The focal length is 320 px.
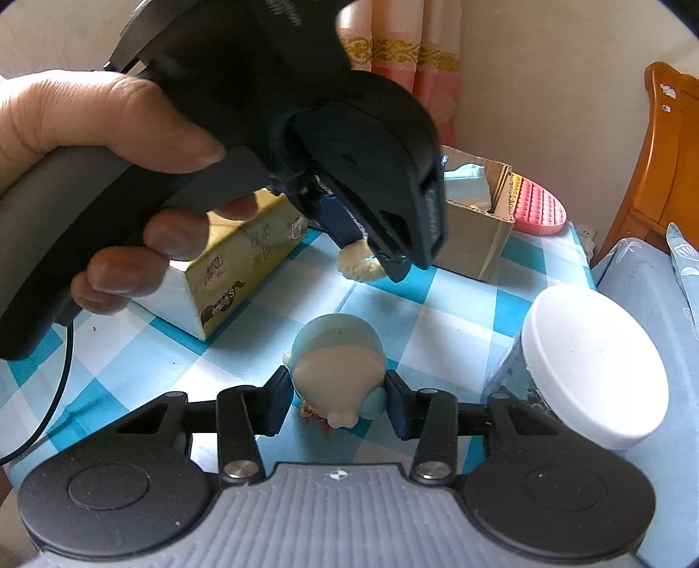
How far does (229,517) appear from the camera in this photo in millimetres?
42

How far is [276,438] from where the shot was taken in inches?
6.16

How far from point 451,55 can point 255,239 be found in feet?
2.98

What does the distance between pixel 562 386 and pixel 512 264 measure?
8.39 inches

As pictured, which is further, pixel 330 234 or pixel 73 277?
pixel 330 234

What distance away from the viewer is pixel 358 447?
0.16 m

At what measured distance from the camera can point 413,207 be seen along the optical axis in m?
0.09

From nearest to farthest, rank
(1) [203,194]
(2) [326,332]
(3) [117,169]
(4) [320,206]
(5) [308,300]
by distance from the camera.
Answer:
(3) [117,169] → (1) [203,194] → (2) [326,332] → (4) [320,206] → (5) [308,300]

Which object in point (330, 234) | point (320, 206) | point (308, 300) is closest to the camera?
point (320, 206)

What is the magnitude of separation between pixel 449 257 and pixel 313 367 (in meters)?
0.18

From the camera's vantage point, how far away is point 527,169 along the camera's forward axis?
90.8 centimetres

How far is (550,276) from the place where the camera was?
279 millimetres

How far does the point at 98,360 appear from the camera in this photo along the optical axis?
0.581ft

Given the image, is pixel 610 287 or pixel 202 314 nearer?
pixel 202 314

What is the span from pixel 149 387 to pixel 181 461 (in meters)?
0.14

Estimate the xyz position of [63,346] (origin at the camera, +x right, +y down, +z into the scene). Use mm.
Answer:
(-209, 35, 180)

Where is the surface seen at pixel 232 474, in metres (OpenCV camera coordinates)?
(-0.021, 0.034, 0.054)

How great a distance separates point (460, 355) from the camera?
0.667 feet

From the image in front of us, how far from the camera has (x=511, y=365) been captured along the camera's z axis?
14.8 cm

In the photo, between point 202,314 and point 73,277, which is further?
point 202,314

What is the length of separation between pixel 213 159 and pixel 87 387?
0.18 m

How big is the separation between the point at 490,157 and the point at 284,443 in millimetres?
1115

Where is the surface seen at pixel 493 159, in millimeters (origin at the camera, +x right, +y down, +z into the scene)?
(530, -482, 947)
